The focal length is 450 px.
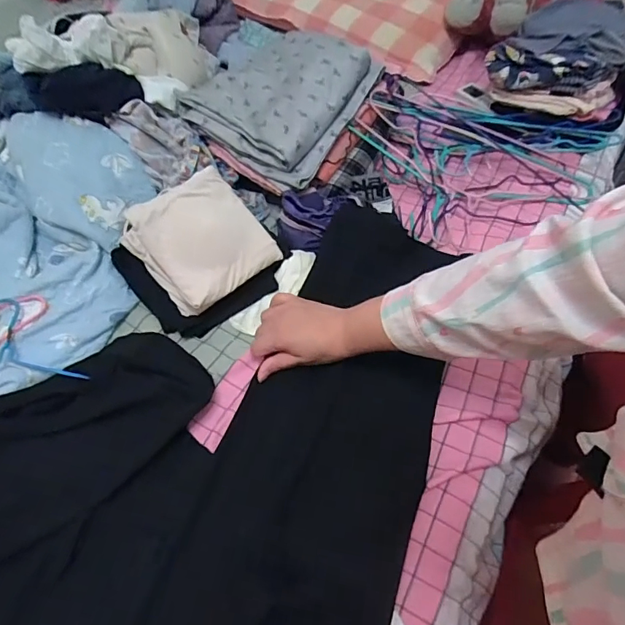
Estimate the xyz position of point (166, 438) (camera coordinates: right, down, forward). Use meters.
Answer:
(-0.164, 0.141, 0.508)

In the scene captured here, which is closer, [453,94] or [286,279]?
[286,279]

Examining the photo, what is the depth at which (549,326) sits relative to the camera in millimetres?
345

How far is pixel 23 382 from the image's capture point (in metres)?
0.535

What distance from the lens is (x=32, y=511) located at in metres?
0.453

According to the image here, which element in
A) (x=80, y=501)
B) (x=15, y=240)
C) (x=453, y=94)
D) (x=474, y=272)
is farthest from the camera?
(x=453, y=94)

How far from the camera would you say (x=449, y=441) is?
518 millimetres

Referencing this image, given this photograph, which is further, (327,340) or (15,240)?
(15,240)

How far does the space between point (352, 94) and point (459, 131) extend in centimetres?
19.8

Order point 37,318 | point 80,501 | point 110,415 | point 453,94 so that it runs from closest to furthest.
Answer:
point 80,501 → point 110,415 → point 37,318 → point 453,94

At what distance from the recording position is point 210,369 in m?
0.580

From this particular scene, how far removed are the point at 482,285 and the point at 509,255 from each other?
3.3cm

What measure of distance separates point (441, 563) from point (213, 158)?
2.087 feet

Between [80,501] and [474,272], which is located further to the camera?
[80,501]

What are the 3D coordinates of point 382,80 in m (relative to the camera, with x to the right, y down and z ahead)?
(0.117, -0.384, 0.740)

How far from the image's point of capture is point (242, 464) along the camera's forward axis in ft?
1.674

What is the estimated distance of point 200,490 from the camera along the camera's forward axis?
487 mm

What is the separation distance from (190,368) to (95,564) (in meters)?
0.214

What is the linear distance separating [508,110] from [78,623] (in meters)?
0.932

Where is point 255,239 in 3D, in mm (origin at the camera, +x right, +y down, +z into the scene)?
(-81, -103, 638)

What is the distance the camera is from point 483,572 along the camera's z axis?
18.41 inches

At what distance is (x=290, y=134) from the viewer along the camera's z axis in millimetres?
666

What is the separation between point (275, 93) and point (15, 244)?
1.473 ft
